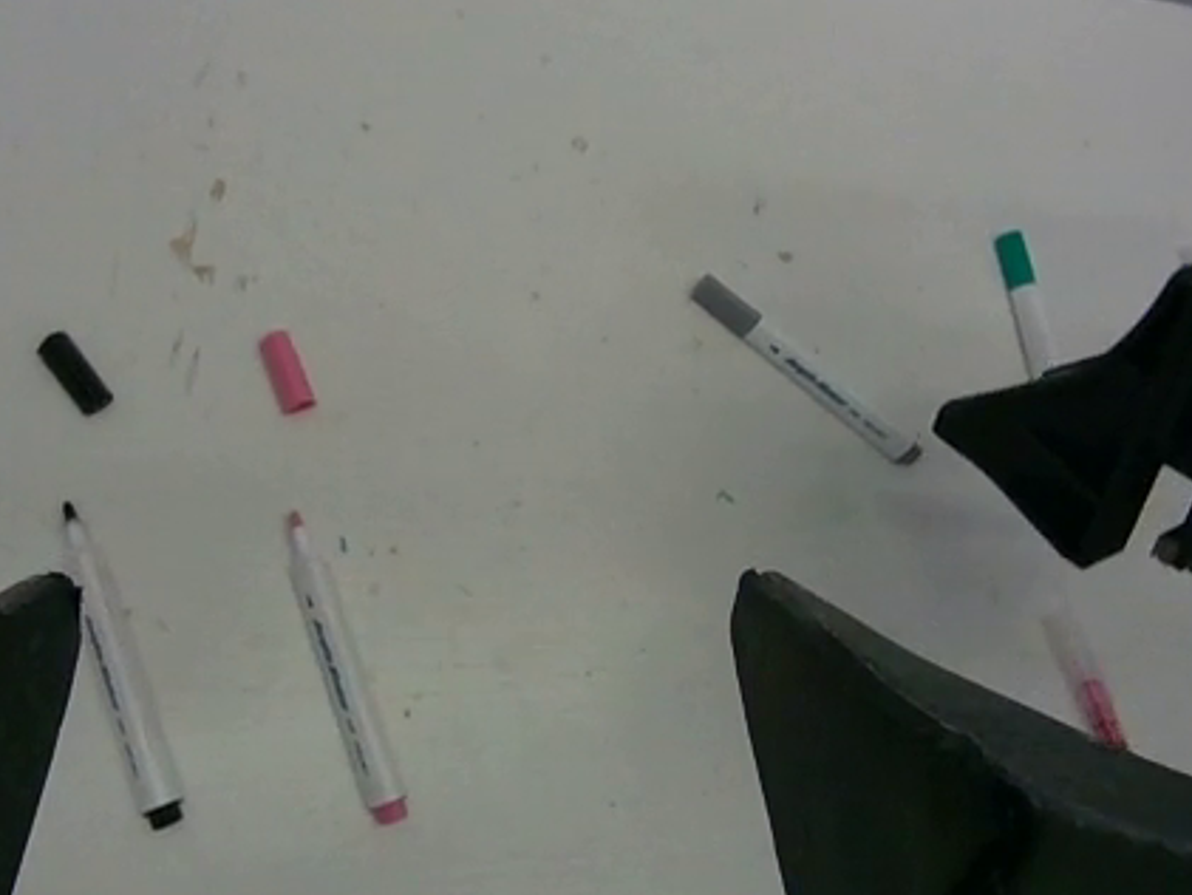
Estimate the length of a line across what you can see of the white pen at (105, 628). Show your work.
Real span: about 11.0 cm
Opposite edges: (66, 506), (169, 824)
Span in the image = sqrt((169 - 66)^2 + (824 - 506)^2) = 334 px
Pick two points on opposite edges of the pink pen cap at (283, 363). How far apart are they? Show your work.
Real span: about 3.2 cm
Opposite edges: (272, 332), (300, 409)
Span in the image = sqrt((300 - 272)^2 + (409 - 332)^2) = 82 px
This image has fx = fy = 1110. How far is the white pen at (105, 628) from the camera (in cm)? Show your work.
Depth = focal length * real span / span in the image = 1110 * 11.0 / 334 = 36.6 cm
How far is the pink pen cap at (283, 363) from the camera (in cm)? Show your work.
Depth = focal length * real span / span in the image = 1110 * 3.2 / 82 = 43.3 cm
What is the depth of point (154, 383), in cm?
40.3
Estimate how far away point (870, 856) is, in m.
0.100
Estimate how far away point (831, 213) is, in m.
0.527
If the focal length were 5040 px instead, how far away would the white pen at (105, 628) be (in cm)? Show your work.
Depth = focal length * real span / span in the image = 5040 * 11.0 / 334 = 166.0 cm
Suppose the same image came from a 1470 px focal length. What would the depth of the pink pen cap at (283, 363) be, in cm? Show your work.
Depth = focal length * real span / span in the image = 1470 * 3.2 / 82 = 57.4 cm
